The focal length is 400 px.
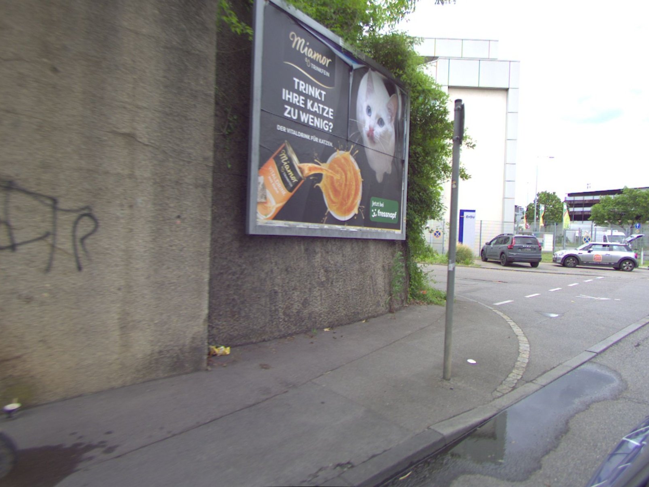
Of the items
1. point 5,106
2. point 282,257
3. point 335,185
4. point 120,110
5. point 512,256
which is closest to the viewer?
point 5,106

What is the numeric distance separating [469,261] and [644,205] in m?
68.1

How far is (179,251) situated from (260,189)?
1478mm

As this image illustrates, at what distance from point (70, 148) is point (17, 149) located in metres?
0.34

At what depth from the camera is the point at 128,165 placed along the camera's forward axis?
3.28m

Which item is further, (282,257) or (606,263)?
(606,263)

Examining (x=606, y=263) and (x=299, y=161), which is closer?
(x=299, y=161)

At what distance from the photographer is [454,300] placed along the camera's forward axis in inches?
347

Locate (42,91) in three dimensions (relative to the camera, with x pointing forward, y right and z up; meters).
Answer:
(2.88, -2.07, 1.07)

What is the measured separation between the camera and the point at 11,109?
8.97 feet

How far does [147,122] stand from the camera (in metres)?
3.39

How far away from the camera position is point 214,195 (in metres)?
4.60

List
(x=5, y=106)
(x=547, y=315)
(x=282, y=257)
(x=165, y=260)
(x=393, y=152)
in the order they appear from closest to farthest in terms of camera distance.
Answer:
(x=5, y=106) < (x=165, y=260) < (x=282, y=257) < (x=393, y=152) < (x=547, y=315)

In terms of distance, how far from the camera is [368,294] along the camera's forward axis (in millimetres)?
6609

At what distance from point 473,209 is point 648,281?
12246 mm

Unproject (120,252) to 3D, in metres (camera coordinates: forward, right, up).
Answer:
(3.28, -1.69, -0.07)

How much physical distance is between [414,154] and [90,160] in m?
6.45

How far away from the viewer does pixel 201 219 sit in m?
4.47

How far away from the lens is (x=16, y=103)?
2746mm

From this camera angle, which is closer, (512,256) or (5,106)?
(5,106)

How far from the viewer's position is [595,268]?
67.0 ft

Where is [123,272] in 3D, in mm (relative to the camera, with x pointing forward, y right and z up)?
(3297, -1672, -231)

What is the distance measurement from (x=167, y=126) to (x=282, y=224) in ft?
6.29
